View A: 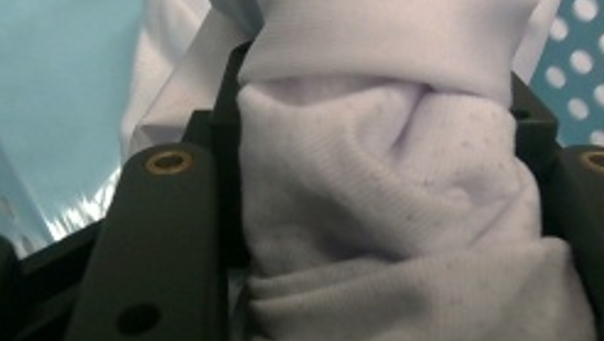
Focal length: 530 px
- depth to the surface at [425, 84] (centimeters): 7.5
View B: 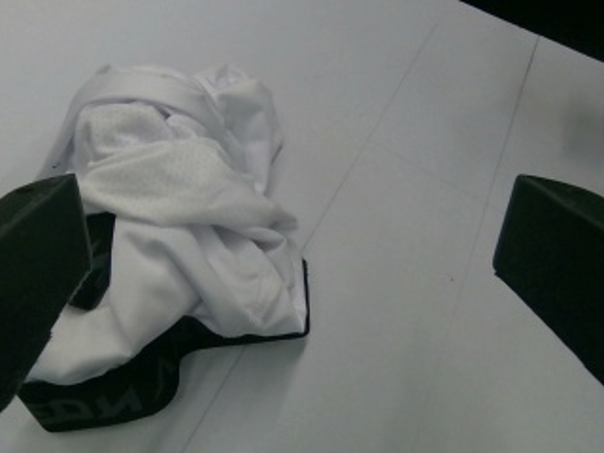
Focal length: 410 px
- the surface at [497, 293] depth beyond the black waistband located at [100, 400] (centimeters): 10.7
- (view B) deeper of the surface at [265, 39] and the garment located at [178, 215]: surface at [265, 39]
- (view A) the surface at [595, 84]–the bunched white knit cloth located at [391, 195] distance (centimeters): 15.6
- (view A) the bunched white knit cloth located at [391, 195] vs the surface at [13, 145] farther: surface at [13, 145]
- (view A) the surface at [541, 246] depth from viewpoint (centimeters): 6.6
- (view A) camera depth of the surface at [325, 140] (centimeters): 7.1
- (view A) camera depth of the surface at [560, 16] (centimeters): 18.3
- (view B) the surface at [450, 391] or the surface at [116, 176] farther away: surface at [450, 391]
